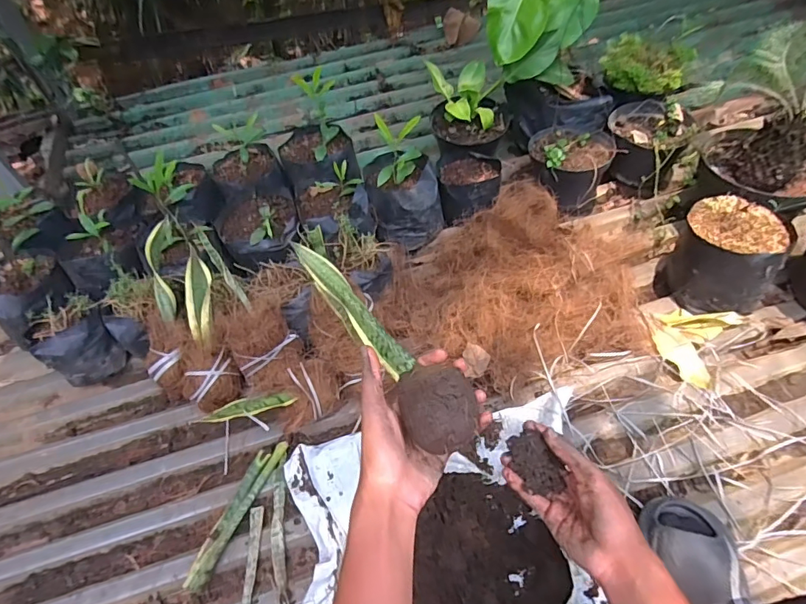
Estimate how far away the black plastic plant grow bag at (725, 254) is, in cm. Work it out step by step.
Opposite edges: (756, 202), (694, 313)
True size: about 22.2 cm
Apparent size = sqrt((756 - 694)^2 + (313 - 202)^2) = 127 px
Focal length: about 480 px
Depth = focal length * true size / apparent size = 480 * 22.2 / 127 = 83.9 cm
